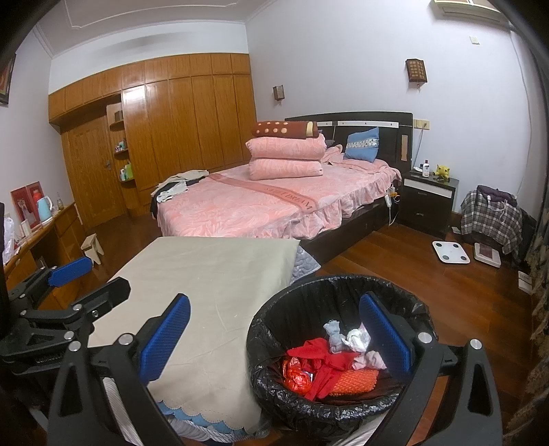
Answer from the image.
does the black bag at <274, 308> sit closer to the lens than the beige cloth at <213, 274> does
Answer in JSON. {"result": true}
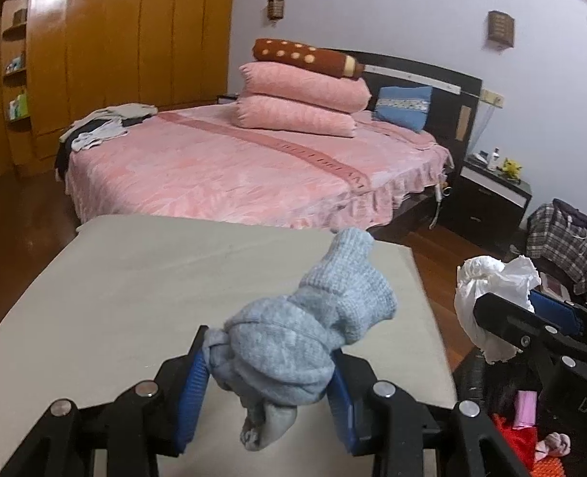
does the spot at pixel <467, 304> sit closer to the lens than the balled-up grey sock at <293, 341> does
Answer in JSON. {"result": false}
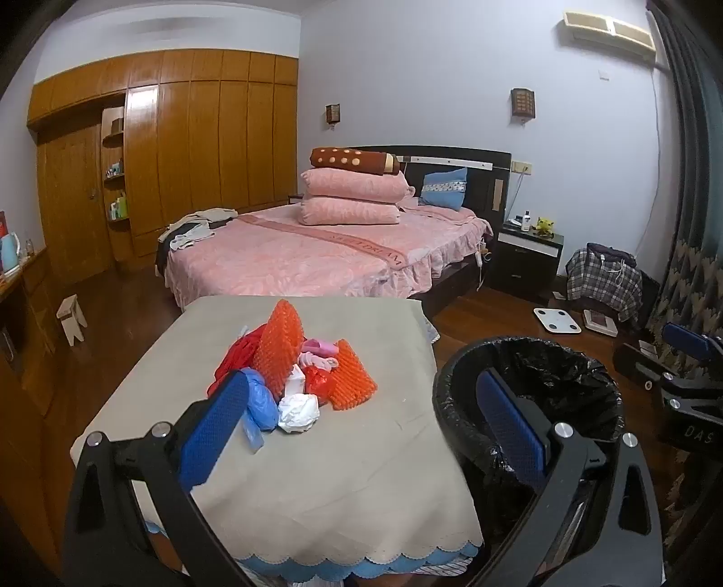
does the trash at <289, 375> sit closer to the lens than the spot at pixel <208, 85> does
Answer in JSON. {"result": true}
